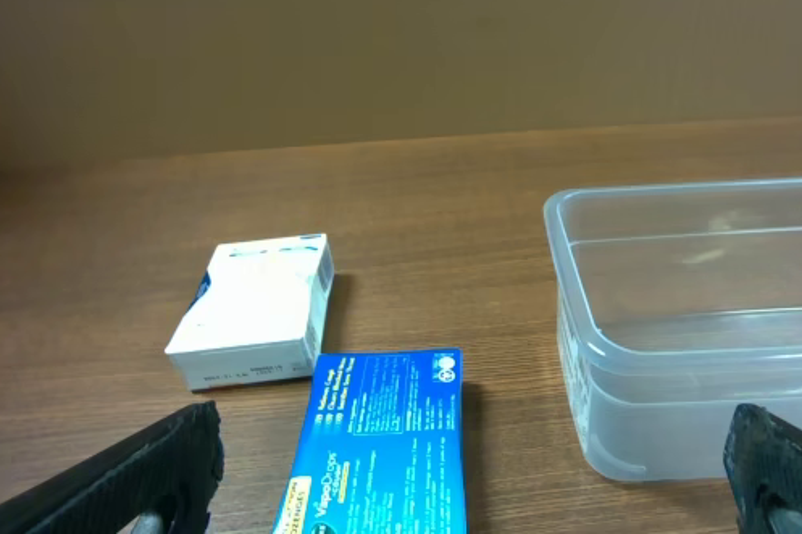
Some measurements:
From the hand's current position, the container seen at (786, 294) is to the right.
Counting only the direction the gripper points, the container is ahead of the jaw tips by 22.7 centimetres.
Seen from the wrist camera, the white box seen at (247, 333) is offset from the fingertips by 13.3 centimetres to the left.
